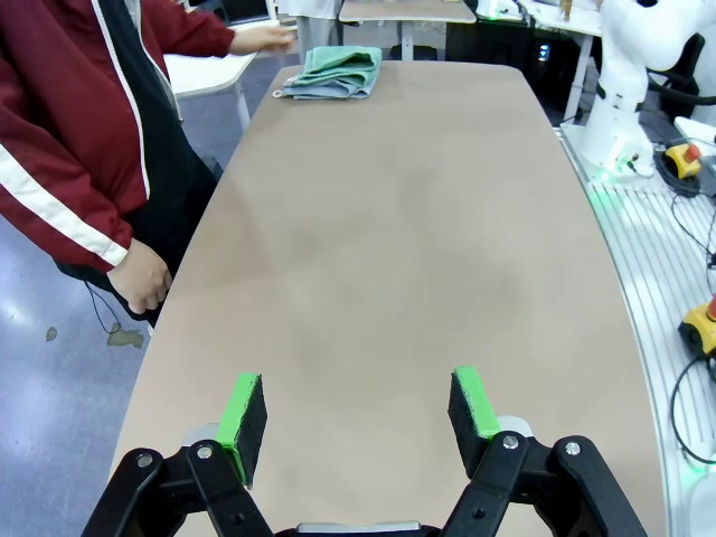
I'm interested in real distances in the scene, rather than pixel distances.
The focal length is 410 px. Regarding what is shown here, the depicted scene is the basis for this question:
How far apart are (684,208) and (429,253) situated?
2.409ft

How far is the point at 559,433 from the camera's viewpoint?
357mm

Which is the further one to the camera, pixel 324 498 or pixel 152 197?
pixel 152 197

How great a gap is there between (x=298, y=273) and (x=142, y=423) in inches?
10.42

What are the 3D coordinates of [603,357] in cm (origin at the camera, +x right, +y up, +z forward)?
(28.5, -9.3, 40.2)

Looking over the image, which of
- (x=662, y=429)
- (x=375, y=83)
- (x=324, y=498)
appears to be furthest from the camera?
(x=375, y=83)

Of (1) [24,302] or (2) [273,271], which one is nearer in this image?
(2) [273,271]

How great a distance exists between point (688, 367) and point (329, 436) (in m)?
0.59

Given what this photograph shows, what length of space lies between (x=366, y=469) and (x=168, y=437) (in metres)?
0.21

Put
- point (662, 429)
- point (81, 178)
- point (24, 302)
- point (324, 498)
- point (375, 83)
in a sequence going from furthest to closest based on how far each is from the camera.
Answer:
1. point (24, 302)
2. point (375, 83)
3. point (662, 429)
4. point (81, 178)
5. point (324, 498)

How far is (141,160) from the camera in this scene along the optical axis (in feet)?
1.63

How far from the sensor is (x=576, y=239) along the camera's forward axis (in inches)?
20.16

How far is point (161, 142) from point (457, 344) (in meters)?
0.50

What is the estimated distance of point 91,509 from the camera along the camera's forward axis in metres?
1.06

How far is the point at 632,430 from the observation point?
1.127ft

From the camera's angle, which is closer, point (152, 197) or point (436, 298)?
point (436, 298)

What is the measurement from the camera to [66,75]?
0.35 metres

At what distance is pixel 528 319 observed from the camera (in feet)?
1.46

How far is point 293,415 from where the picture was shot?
15.61 inches

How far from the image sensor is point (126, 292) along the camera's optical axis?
1.540 ft

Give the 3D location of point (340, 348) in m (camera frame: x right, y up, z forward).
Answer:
(-0.017, -0.079, 0.441)

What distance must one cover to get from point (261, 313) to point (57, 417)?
147.8cm

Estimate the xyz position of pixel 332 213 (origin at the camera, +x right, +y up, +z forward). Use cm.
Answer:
(-3.3, 9.0, 57.3)
